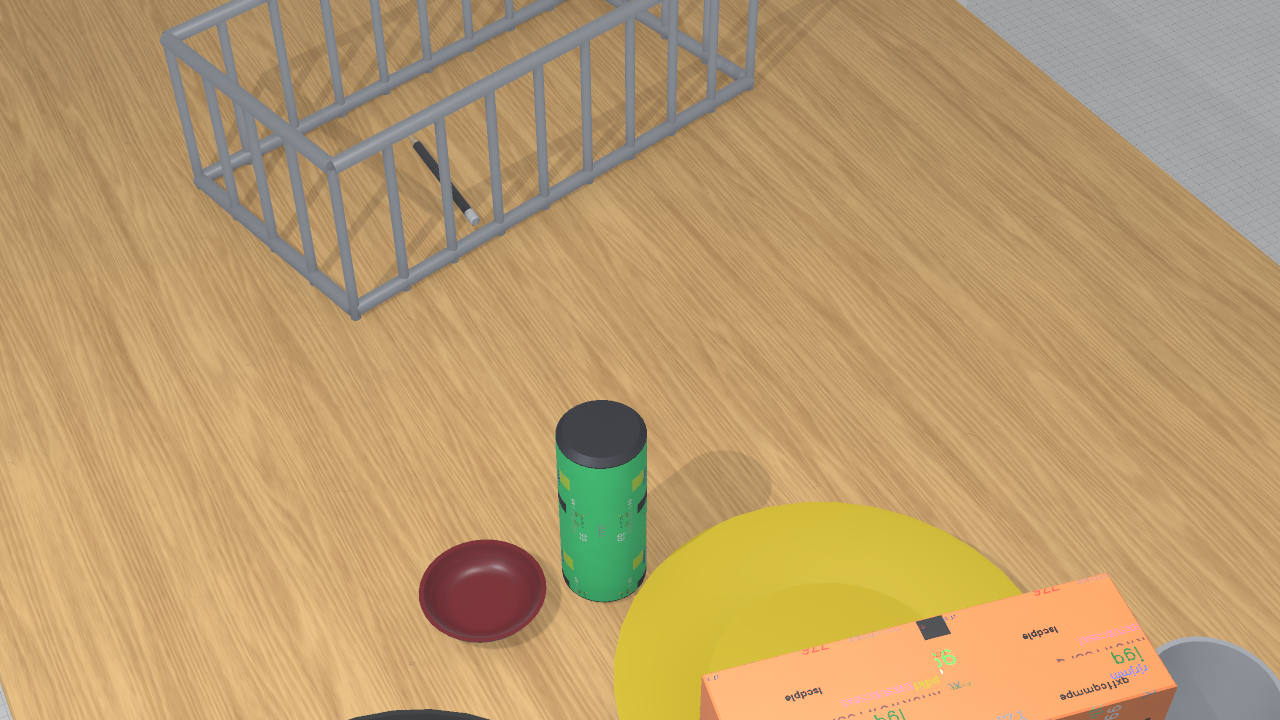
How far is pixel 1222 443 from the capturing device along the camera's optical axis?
45.22 inches

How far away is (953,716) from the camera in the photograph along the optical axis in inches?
26.15

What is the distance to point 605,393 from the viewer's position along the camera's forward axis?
3.874 ft

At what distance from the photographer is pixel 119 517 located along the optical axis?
3.616ft

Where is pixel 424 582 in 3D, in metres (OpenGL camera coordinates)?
(-0.132, -0.137, -1.044)

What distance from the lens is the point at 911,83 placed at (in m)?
1.436

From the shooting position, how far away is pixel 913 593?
105.1cm

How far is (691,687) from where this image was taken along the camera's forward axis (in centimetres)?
100.2

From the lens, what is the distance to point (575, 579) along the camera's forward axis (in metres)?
1.044

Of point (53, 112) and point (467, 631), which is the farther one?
point (53, 112)

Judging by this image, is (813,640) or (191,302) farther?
(191,302)

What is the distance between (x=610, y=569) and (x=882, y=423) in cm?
24.2

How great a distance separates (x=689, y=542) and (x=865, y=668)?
0.393m

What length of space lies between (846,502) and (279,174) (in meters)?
0.541

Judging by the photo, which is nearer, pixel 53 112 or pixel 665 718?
pixel 665 718

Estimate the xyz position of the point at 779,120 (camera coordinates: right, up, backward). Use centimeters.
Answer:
(11.5, 19.7, -140.0)

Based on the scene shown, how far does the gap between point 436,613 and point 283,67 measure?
1.661 feet
